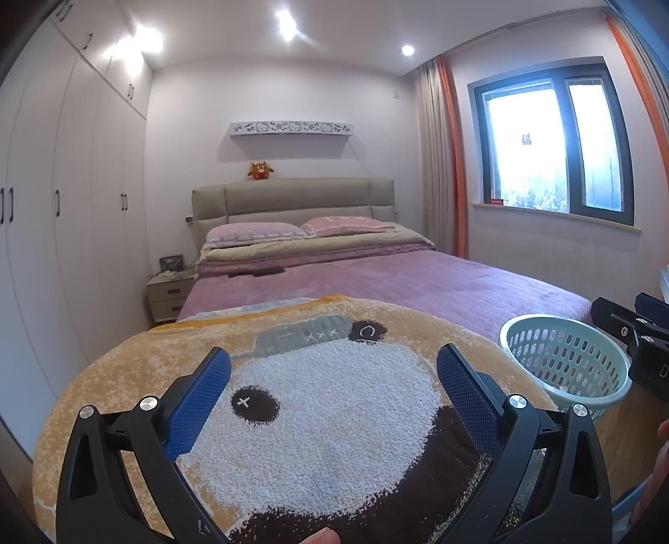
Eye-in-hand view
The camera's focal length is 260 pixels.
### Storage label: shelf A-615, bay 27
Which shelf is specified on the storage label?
The storage label specifies shelf A-615.

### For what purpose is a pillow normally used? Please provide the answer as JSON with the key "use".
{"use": "supporting the head while sleeping or resting"}

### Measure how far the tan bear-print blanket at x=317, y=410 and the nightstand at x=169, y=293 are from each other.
1.97 m.

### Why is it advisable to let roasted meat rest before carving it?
Resting allows the juices to redistribute and thicken, so that less liquid is lost when the meat is carved.

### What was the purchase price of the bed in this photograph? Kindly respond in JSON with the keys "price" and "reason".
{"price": null, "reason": "The purchase price cannot be determined from the photograph."}

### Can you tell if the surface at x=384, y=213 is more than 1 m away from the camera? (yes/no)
Yes.

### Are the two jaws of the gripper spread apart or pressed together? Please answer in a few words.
Spread apart.

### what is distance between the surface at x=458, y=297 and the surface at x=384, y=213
1.62 m.

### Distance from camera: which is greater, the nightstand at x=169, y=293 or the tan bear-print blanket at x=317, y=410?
The nightstand.

